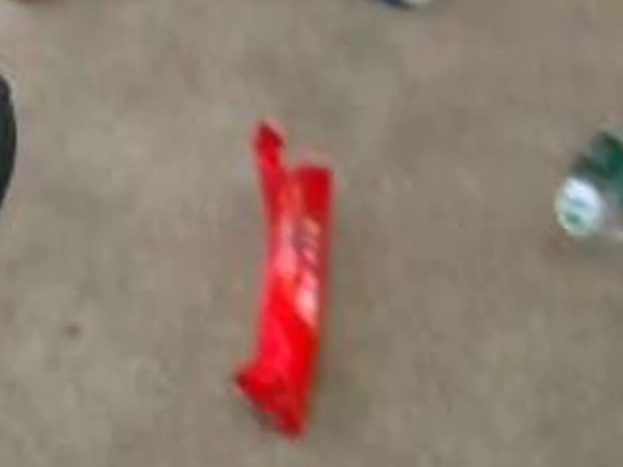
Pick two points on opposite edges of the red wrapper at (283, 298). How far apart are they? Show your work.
Actual size ≈ 18.6 cm
Opposite edges: (273, 424), (294, 167)
Apparent size = √((294 − 273)² + (424 − 167)²) = 258 px
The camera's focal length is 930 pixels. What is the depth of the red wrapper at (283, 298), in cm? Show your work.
Distance = focal length × actual size / apparent size = 930 × 18.6 / 258 = 67.0 cm
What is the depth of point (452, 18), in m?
1.033
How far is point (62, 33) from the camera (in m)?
1.032
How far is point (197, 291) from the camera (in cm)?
72.9
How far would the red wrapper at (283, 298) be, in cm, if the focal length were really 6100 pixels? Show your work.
Distance = focal length × actual size / apparent size = 6100 × 18.6 / 258 = 439.8 cm
